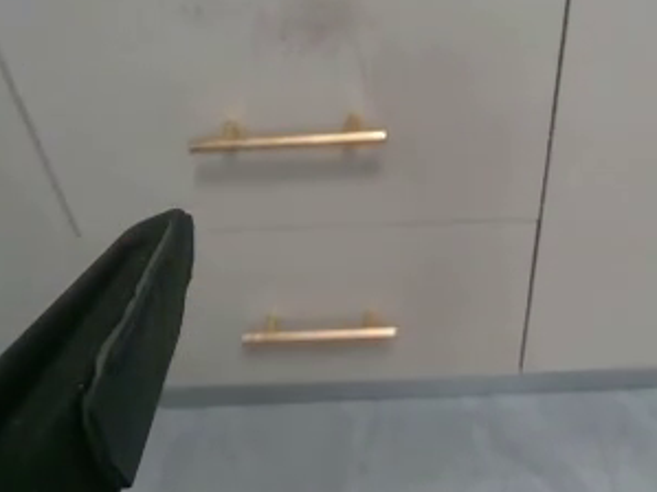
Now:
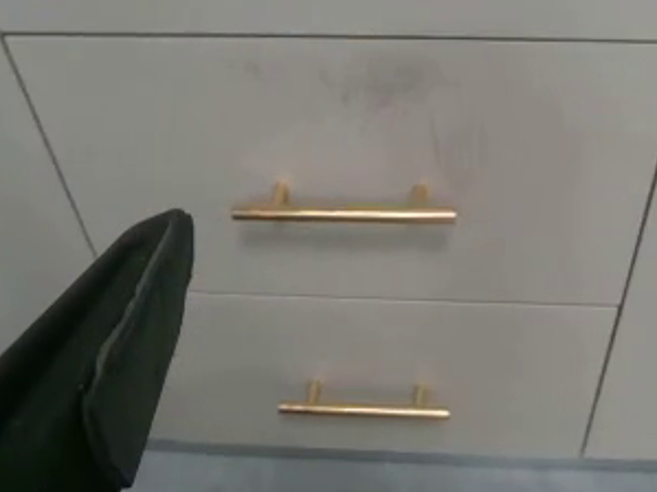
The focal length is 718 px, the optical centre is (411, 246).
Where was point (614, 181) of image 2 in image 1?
[519, 100]
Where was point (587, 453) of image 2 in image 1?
[525, 367]
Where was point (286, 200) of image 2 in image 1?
[236, 134]
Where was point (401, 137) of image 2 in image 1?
[332, 69]
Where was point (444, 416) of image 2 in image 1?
[393, 334]
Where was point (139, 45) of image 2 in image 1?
out of view
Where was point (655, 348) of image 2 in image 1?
[573, 259]
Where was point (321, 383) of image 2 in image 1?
[279, 315]
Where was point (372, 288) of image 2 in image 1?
[318, 217]
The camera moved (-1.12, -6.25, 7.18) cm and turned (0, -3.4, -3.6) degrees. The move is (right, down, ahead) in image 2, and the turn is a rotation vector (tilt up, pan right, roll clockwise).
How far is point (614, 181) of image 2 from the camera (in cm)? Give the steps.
In image 1: (519, 100)
Lens distortion: small
Corrected for the turn = (519, 100) rotated by (0, 3.4, 3.6) degrees = (572, 107)
Parallax in y = 107 - 181 = -74 px
Pixels from centre = 107 - 246 = -139 px
Depth = (focal length * move down - pixels from centre * move ahead) / parallax = (718 * (-6.25) - (-139) * 7.18) / (-74) = (-4487.5 - (-998.02)) / (-74) = -3489.48 / (-74) = 47.2 cm
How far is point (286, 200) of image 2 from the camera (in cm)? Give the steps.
In image 1: (236, 134)
Lens distortion: small
Corrected for the turn = (236, 134) rotated by (0, 3.4, 3.6) degrees = (288, 126)
Parallax in y = 126 - 200 = -74 px
Pixels from centre = 126 - 246 = -120 px
Depth = (focal length * move down - pixels from centre * move ahead) / parallax = (718 * (-6.25) - (-120) * 7.18) / (-74) = (-4487.5 - (-861.6)) / (-74) = -3625.9 / (-74) = 49.0 cm
